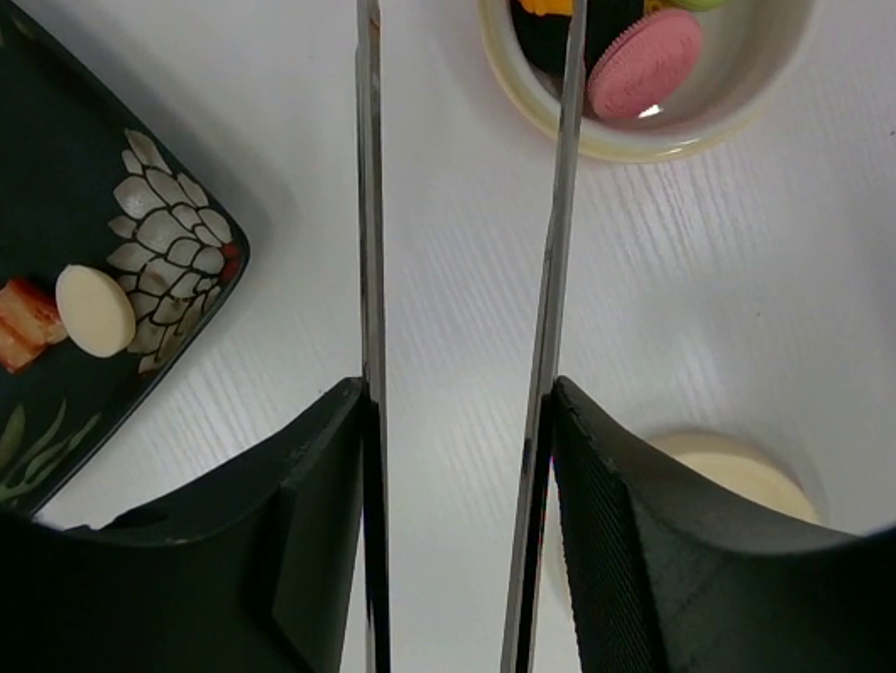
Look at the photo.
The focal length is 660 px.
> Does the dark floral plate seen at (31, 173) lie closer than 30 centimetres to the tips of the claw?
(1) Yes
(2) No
1
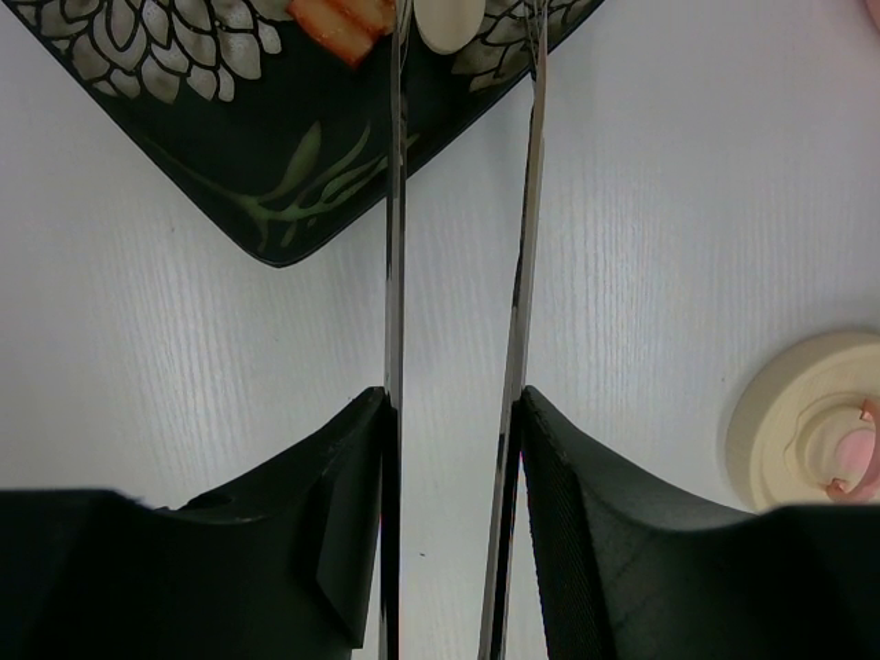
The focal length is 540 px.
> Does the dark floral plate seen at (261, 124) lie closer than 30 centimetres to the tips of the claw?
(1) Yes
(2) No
1
